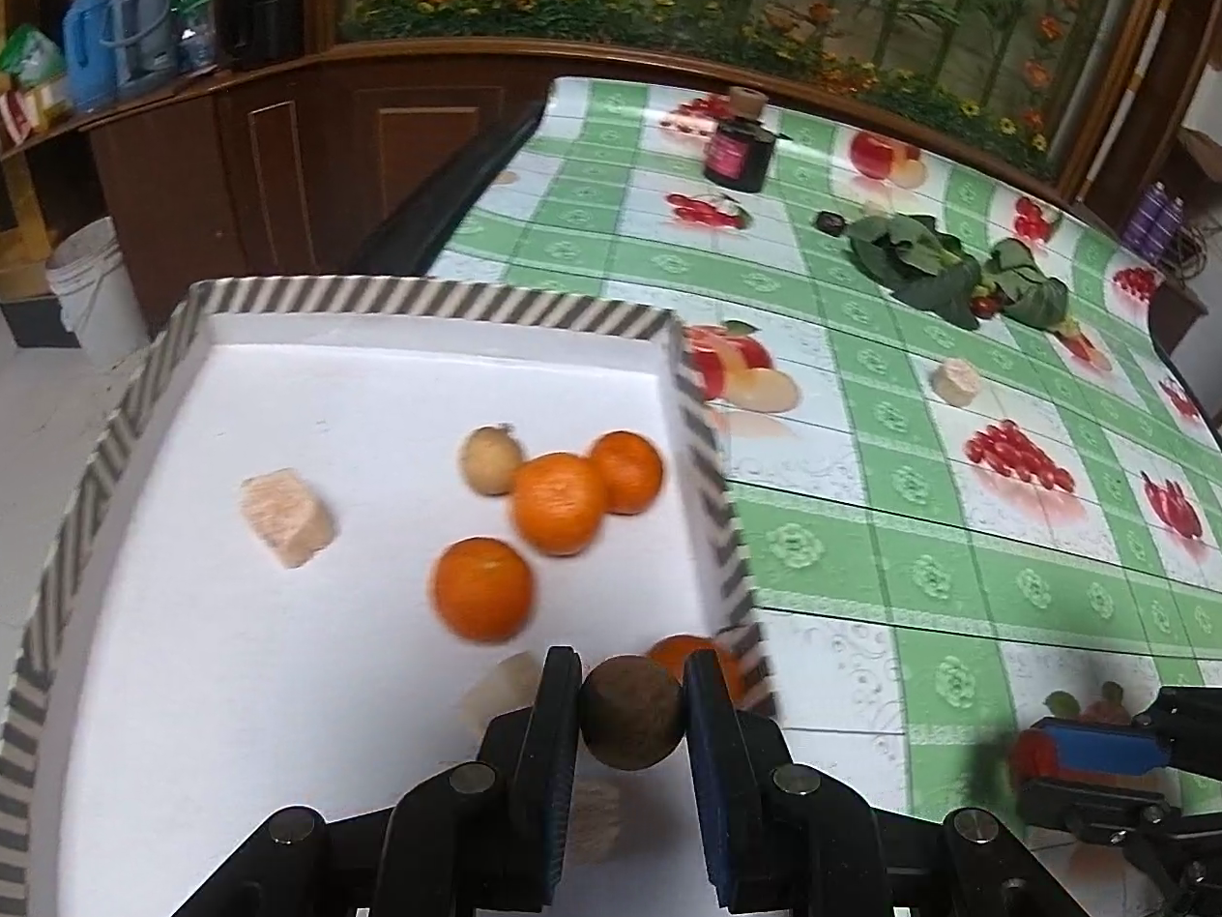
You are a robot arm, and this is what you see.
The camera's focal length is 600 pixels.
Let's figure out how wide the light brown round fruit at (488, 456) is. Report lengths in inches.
0.9 inches
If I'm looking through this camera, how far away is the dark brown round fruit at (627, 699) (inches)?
4.3 inches
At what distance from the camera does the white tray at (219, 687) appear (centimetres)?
14.9 centimetres
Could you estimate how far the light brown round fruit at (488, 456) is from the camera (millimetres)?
200 millimetres
